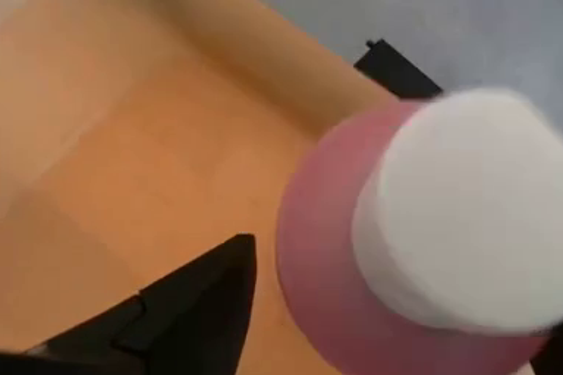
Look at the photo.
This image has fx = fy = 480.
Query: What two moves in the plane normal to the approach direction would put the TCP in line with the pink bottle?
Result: Right: 0.1 inches; up: 1.3 inches.
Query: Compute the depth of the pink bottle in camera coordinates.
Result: Approx. 2.0 inches.
